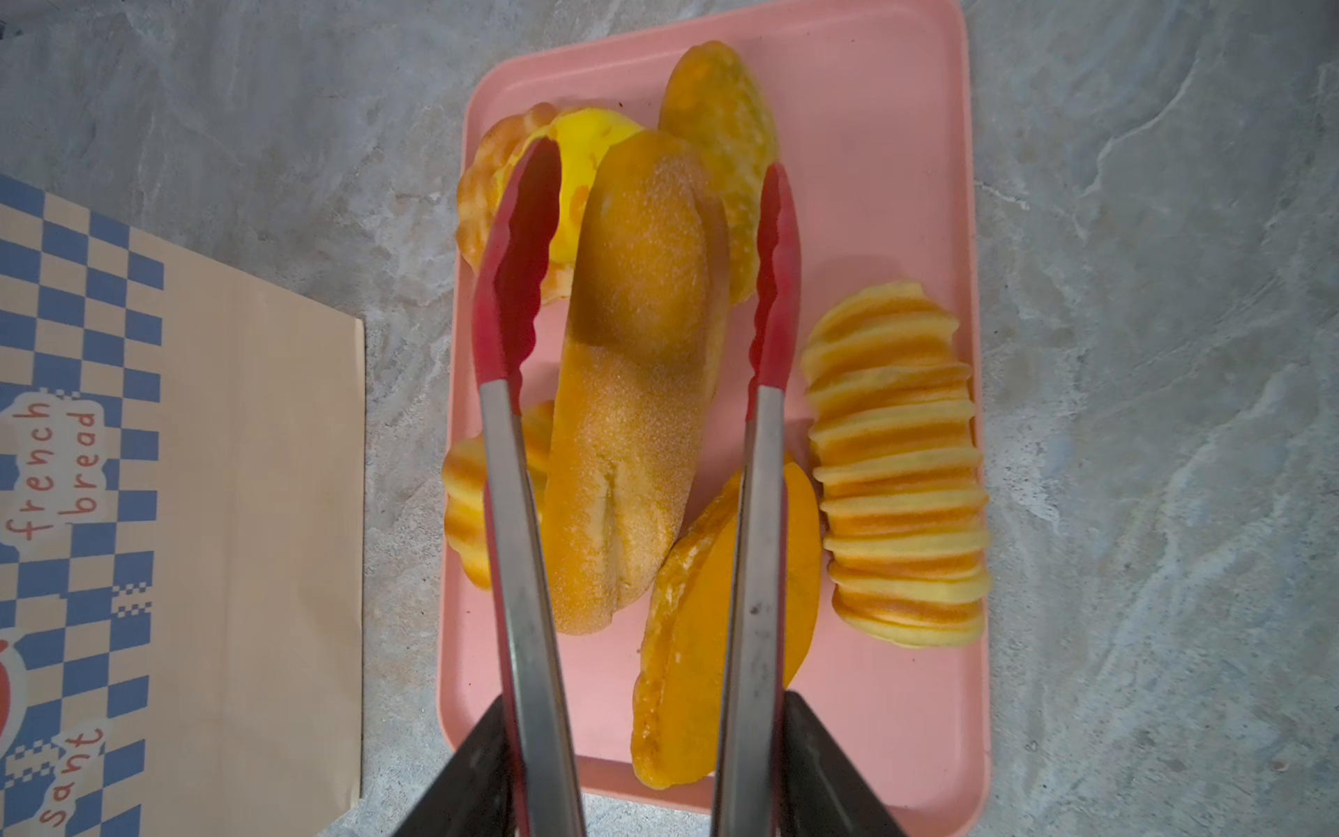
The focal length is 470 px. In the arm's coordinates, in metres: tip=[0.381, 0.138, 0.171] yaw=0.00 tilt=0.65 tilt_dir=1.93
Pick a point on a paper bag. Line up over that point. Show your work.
Paper bag: at (183, 379)
Spot straight below the gripper: (699, 624)
Offset right in the image ≈ -0.223 m
Offset up in the image ≈ 0.097 m
Image right, in the arm's axes = (cos(yaw), sin(yaw)) = (cos(0.00), sin(0.00)) = (1.000, 0.000)
Image up, in the arm's axes = (-sin(yaw), cos(yaw)) = (0.000, 1.000)
Move = offset right * image right + offset up * image up = -0.223 * (1.000, 0.000) + 0.097 * (0.000, 1.000) = (-0.223, 0.097) m
New position = tip + move = (0.381, 0.138) + (-0.223, 0.097) = (0.158, 0.235) m
Distance to move = sqrt((-0.223)^2 + 0.097^2) = 0.243 m
Lined up before moving (within 0.02 m)? 0.243 >= 0.02, so no
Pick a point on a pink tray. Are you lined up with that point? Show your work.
Pink tray: at (858, 65)
Spot straight below the gripper: (699, 624)
Offset right in the image ≈ 0.079 m
Offset up in the image ≈ 0.252 m
Image right, in the arm's axes = (cos(yaw), sin(yaw)) = (cos(0.00), sin(0.00)) = (1.000, 0.000)
Image up, in the arm's axes = (-sin(yaw), cos(yaw)) = (0.000, 1.000)
Move = offset right * image right + offset up * image up = 0.079 * (1.000, 0.000) + 0.252 * (0.000, 1.000) = (0.079, 0.252) m
New position = tip + move = (0.381, 0.138) + (0.079, 0.252) = (0.460, 0.390) m
Distance to move = sqrt(0.079^2 + 0.252^2) = 0.264 m
Lined up (within 0.02 m)? 0.264 >= 0.02, so no
